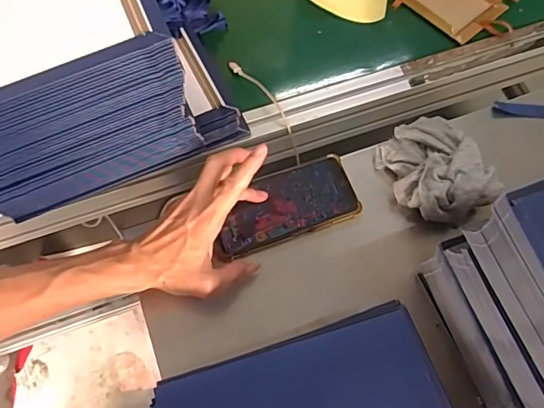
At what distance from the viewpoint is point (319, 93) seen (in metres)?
0.649

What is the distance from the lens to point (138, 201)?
66.1cm

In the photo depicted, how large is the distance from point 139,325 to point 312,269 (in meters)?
0.805

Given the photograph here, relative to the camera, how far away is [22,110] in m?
0.407

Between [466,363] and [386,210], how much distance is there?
18.1 cm

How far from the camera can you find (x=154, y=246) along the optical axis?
0.472 metres

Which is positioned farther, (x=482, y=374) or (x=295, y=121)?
(x=295, y=121)

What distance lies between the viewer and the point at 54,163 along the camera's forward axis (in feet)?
1.523

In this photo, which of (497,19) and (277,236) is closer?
(277,236)

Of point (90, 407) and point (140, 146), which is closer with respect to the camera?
point (140, 146)

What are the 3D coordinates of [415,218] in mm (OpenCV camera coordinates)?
(164, 16, 565)

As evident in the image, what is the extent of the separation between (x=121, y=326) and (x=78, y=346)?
0.359 ft

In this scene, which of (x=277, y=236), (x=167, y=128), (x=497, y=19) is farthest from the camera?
(x=497, y=19)

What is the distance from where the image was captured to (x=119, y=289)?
45.9 centimetres

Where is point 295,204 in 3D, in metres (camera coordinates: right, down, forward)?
(0.027, 0.001, 0.553)

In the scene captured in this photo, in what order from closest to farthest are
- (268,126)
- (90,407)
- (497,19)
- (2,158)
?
(2,158) < (268,126) < (497,19) < (90,407)

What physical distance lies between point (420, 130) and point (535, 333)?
273 millimetres

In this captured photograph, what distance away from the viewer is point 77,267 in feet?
1.469

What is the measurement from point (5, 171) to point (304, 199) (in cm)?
30.0

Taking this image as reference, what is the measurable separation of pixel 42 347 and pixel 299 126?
0.928 metres

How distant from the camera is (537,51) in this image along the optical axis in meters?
0.690

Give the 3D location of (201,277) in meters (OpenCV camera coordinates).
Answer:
(-0.067, 0.069, 0.465)

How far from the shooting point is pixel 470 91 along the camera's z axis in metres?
0.725
